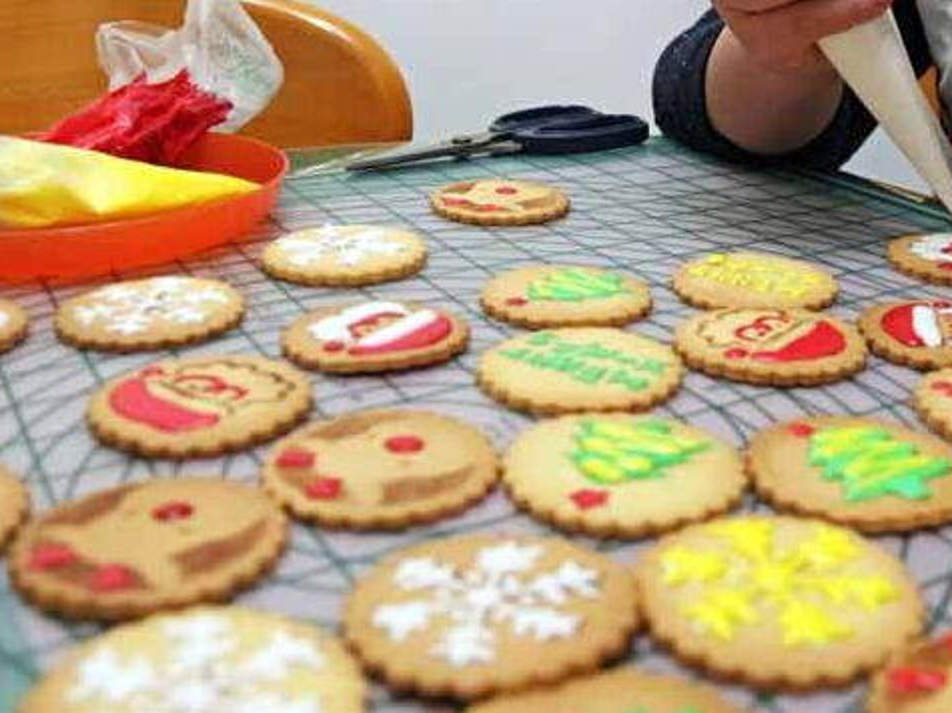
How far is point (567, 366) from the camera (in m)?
0.540
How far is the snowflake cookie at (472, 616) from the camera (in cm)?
36.8
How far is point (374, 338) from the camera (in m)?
0.565
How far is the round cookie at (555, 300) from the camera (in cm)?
62.5
